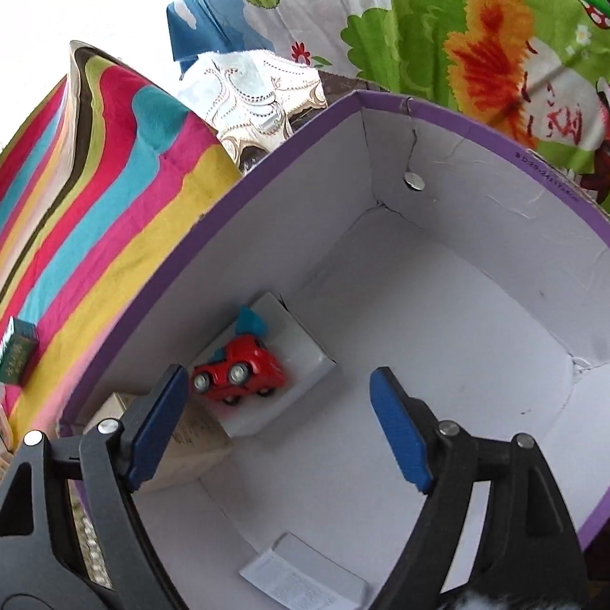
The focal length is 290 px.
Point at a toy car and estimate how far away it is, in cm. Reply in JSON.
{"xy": [242, 368], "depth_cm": 15.3}
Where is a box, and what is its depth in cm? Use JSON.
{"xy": [198, 445], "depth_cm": 17.3}
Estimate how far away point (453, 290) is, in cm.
19.0
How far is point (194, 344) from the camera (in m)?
0.191
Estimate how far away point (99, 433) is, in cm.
6.3
